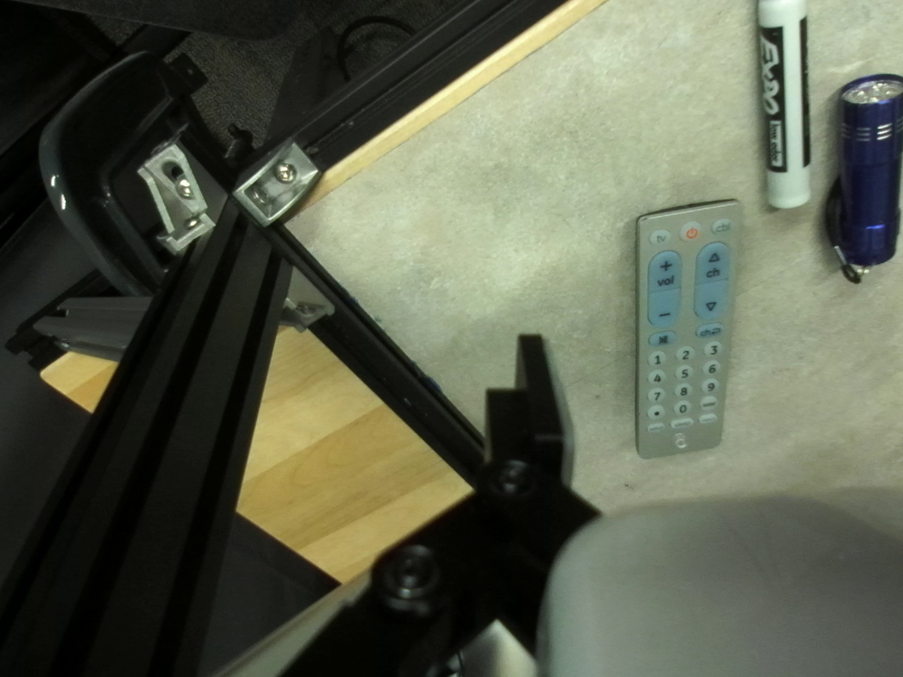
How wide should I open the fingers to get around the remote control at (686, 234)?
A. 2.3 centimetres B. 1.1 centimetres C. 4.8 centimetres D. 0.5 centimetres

C.

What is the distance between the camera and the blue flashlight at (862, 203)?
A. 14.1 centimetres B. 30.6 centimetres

B.

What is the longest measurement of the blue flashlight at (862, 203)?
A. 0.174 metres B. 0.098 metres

B.

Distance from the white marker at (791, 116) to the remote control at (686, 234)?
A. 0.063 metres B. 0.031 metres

A.

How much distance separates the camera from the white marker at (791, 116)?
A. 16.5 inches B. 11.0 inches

B.

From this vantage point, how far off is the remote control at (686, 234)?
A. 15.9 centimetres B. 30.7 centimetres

B.

